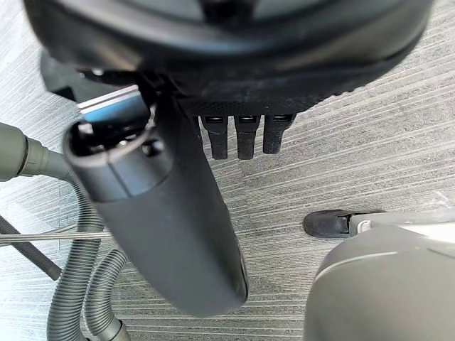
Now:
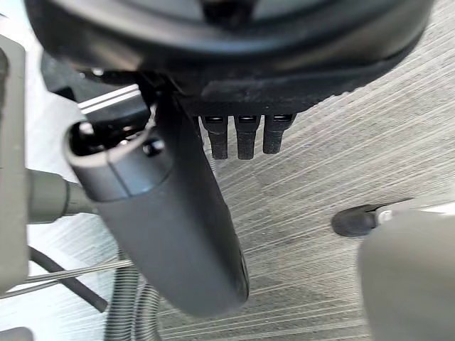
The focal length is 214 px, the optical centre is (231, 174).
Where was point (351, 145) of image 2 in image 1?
[337, 149]
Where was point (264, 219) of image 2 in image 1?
[240, 208]
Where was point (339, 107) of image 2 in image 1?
[334, 108]
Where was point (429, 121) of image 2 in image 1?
[415, 138]
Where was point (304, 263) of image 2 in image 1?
[270, 255]
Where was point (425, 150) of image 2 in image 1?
[406, 166]
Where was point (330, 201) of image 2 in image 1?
[306, 200]
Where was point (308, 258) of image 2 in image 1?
[275, 251]
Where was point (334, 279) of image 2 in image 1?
[295, 274]
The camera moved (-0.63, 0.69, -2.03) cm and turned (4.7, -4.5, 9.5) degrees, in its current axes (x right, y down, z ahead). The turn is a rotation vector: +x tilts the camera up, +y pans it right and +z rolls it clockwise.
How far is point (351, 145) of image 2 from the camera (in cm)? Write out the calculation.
Same point in image 1: (337, 149)
Lens distortion: small
Without the rotation = (337, 149) rotated by (-4.7, 4.5, -9.5) degrees = (353, 147)
Parallax in x = 353 − 351 = 2 px, too small to triangulate
Depth by eye ≈ 56.2 cm
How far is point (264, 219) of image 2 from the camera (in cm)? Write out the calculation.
Same point in image 1: (240, 208)
Lens distortion: small
Without the rotation = (240, 208) rotated by (-4.7, 4.5, -9.5) degrees = (264, 223)
Parallax in y = 223 − 219 = 4 px, too small to triangulate
Depth by eye ≈ 66.8 cm
